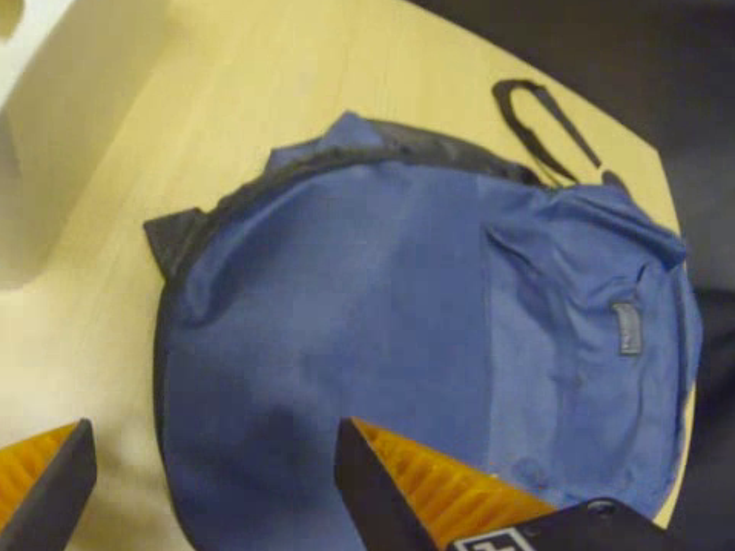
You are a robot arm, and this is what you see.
I want to know how far pixel (358, 56) is from the camera. Measure in centimeters. Answer: 44.1
Could you estimate how far the schoolbag at (419, 346) is from the camera? Measure in centimeters. Answer: 29.6
Pixel (491, 49) or pixel (496, 277), farther from camera? Answer: pixel (491, 49)
Estimate, in the real 3D scene, the distance from the schoolbag at (419, 346) to pixel (114, 421). Measure in centimeters. Answer: 18.1
How far back from the lens is pixel (272, 169)? Measure in centimeters. Answer: 30.8
